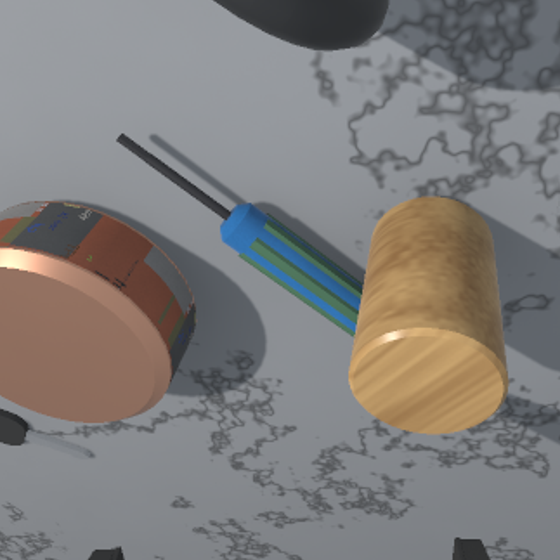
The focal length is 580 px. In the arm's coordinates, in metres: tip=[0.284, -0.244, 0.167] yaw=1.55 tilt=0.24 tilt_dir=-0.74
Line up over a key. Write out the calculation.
Key: pixel (18, 430)
Going straight down, the gripper lands at: (347, 278)
Gap right in the image ≈ -0.168 m
Gap up in the image ≈ -0.126 m
Image right, in the arm's axes = (cos(yaw), sin(yaw)) = (cos(1.55), sin(1.55)) = (0.021, 1.000)
Image up, in the arm's axes = (-sin(yaw), cos(yaw)) = (-1.000, 0.021)
Move = gap right × image right + gap up × image up = -0.168 × (0.021, 1.000) + (-0.126) × (-1.000, 0.021) = (0.122, -0.171) m
New position = tip + move = (0.284, -0.244) + (0.122, -0.171) = (0.406, -0.415) m
Distance to move = √(0.122² + (-0.171)²) = 0.210 m
Already lined up (within 0.02 m)? 0.210 ≥ 0.02, so no
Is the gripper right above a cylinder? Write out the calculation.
Cylinder: pixel (430, 321)
Going straight down, the gripper lands at: (347, 278)
Gap right in the image ≈ 0.025 m
Gap up in the image ≈ 0.031 m (measured parallel to the ground, though from here the point appears below the landing spot)
Image right, in the arm's axes = (cos(yaw), sin(yaw)) = (cos(1.55), sin(1.55)) = (0.021, 1.000)
Image up, in the arm's axes = (-sin(yaw), cos(yaw)) = (-1.000, 0.021)
Move = gap right × image right + gap up × image up = 0.025 × (0.021, 1.000) + 0.031 × (-1.000, 0.021) = (-0.030, 0.026) m
New position = tip + move = (0.284, -0.244) + (-0.030, 0.026) = (0.254, -0.218) m
Distance to move = √((-0.030)² + 0.026²) = 0.040 m
Lined up (within 0.02 m)? 0.040 ≥ 0.02, so no
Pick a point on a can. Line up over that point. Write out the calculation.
Can: pixel (65, 312)
Going straight down, the gripper lands at: (347, 278)
Gap right in the image ≈ -0.088 m
Gap up in the image ≈ -0.003 m
Image right, in the arm's axes = (cos(yaw), sin(yaw)) = (cos(1.55), sin(1.55)) = (0.021, 1.000)
Image up, in the arm's axes = (-sin(yaw), cos(yaw)) = (-1.000, 0.021)
Move = gap right × image right + gap up × image up = -0.088 × (0.021, 1.000) + (-0.003) × (-1.000, 0.021) = (0.001, -0.088) m
New position = tip + move = (0.284, -0.244) + (0.001, -0.088) = (0.285, -0.332) m
Distance to move = √(0.001² + (-0.088)²) = 0.088 m
Already lined up (within 0.02 m)? 0.088 ≥ 0.02, so no
